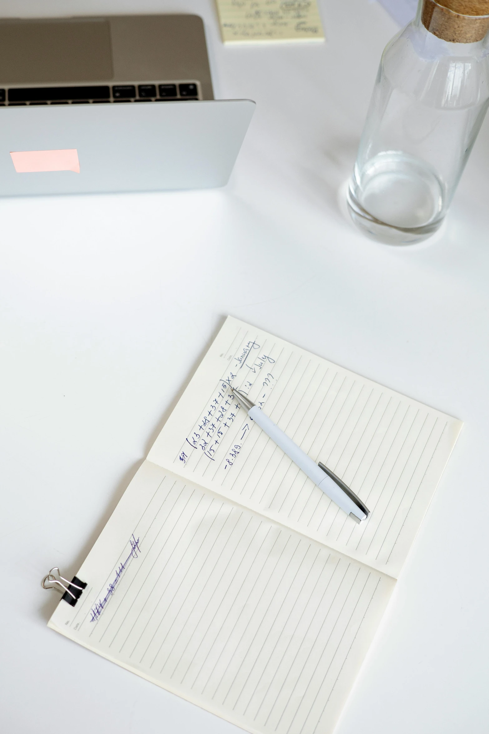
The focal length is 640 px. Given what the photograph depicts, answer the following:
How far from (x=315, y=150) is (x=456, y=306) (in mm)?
280

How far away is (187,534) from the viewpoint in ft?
1.95

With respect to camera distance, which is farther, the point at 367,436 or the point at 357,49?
the point at 357,49

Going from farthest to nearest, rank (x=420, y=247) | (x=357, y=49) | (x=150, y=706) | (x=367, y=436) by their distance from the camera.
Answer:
1. (x=357, y=49)
2. (x=420, y=247)
3. (x=367, y=436)
4. (x=150, y=706)

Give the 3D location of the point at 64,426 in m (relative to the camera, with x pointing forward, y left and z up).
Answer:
(0.64, 0.18, -0.06)

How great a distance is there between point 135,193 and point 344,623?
542 mm

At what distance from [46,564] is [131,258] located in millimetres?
349

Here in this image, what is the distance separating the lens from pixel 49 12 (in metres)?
0.88

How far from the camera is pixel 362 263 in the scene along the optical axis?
768 millimetres

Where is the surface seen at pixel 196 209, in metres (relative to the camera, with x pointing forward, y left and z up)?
(0.79, 0.06, 0.19)

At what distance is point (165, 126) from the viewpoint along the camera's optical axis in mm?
664

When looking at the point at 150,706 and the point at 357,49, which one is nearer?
the point at 150,706

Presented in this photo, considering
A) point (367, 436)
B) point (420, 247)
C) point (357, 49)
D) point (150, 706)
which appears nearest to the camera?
point (150, 706)

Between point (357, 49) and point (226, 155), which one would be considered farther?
point (357, 49)

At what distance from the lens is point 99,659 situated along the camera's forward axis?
553 millimetres

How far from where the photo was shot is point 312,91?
88 centimetres

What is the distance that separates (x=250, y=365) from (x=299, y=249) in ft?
0.57

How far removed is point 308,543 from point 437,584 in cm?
13

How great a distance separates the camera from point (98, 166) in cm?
73

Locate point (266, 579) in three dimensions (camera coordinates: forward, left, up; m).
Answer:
(0.58, -0.02, -0.19)

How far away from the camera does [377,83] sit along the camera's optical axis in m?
0.72

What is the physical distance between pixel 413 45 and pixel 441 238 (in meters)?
0.22

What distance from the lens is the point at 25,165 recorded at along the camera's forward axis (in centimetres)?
70
